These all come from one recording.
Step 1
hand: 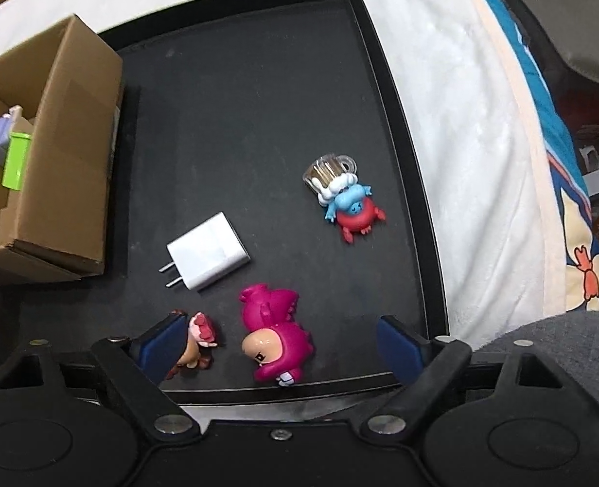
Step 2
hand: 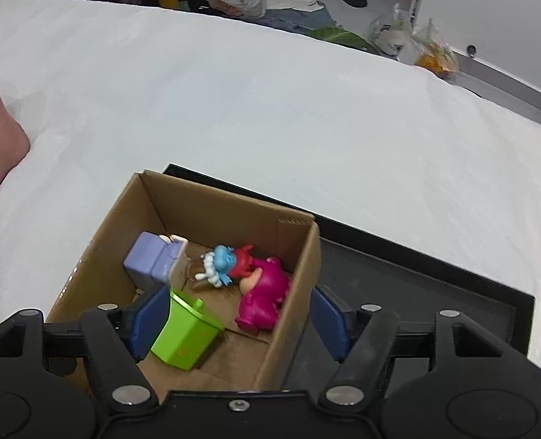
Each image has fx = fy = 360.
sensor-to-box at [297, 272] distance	9.1 in
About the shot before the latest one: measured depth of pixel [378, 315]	9.2 in
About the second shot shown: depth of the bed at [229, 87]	19.4 in
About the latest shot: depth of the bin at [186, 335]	10.1 in
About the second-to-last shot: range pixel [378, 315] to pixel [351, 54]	8.5 in
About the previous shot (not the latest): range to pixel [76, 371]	2.9 in
